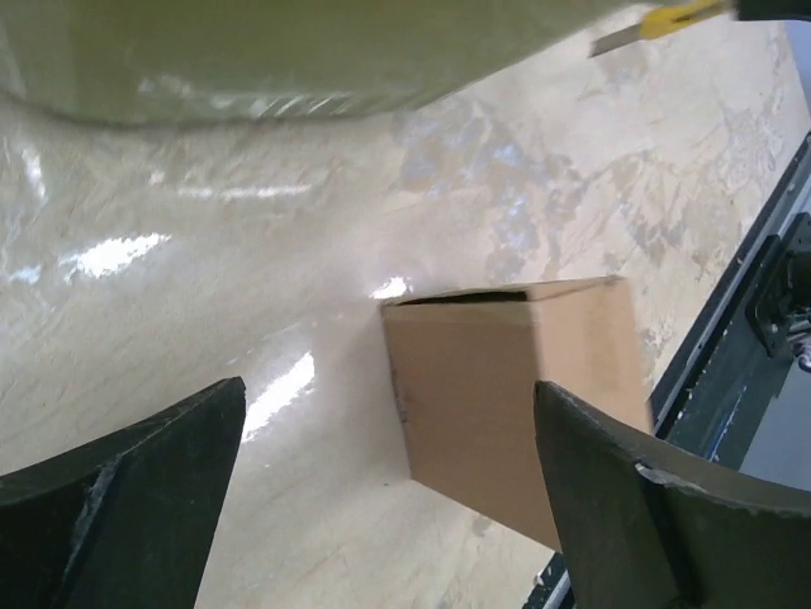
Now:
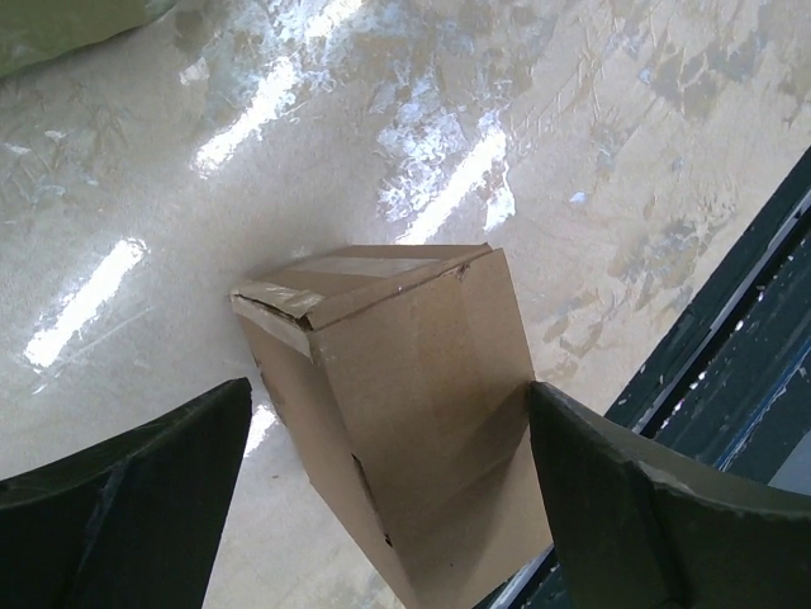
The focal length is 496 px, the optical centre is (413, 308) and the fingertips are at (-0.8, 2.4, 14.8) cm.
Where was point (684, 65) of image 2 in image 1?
[649, 229]
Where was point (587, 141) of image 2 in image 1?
[601, 262]
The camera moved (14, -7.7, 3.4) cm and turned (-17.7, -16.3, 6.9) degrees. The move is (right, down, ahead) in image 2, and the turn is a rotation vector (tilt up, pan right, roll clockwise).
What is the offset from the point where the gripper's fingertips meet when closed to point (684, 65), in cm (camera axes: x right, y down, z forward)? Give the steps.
Match in image 1: (649, 229)
Lens distortion: small
With the camera's turn undone = (649, 229) rotated by (17.7, 16.3, -6.9) degrees = (880, -34)
Parallax in x = 880 − 684 = 196 px
Pixels from centre = 880 − 413 = 467 px
Depth = (focal length × move right − pixels from centre × move ahead) ÷ parallax = (496 × 14 − 467 × 3.4) ÷ 196 = (6944 − 1587.8) ÷ 196 = 5356.2 ÷ 196 = 27.3 cm
Right of the camera ≈ 15.2 cm
Down from the camera ≈ -13.6 cm
From the fingertips = (right, down, depth) − fingertips = (15.2, -13.6, 27.3) − (-0.8, 2.4, 14.8) = (16.0, -16.0, 12.5) cm
If I closed now, would that point be between the fingertips? no
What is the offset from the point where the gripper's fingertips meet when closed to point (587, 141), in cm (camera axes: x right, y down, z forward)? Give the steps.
Match in image 1: (601, 262)
Lens distortion: small
With the camera's turn undone = (601, 262) rotated by (17.7, 16.3, -6.9) degrees = (799, 32)
Parallax in x = 799 − 587 = 212 px
Pixels from centre = 799 − 413 = 386 px
Depth = (focal length × move right − pixels from centre × move ahead) ÷ parallax = (496 × 14 − 386 × 3.4) ÷ 212 = (6944 − 1312.4) ÷ 212 = 5631.6 ÷ 212 = 26.6 cm
Right of the camera = (x − centre x) × depth ÷ focal length = (587 − 413) × 26.6 ÷ 496 = 9.3 cm
Down from the camera = (y − centre y) × depth ÷ focal length = (141 − 308) × 26.6 ÷ 496 = -9.0 cm
From the fingertips = (right, down, depth) − fingertips = (9.3, -9.0, 26.6) − (-0.8, 2.4, 14.8) = (10.1, -11.4, 11.8) cm
If I closed now, would that point be between the fingertips? no
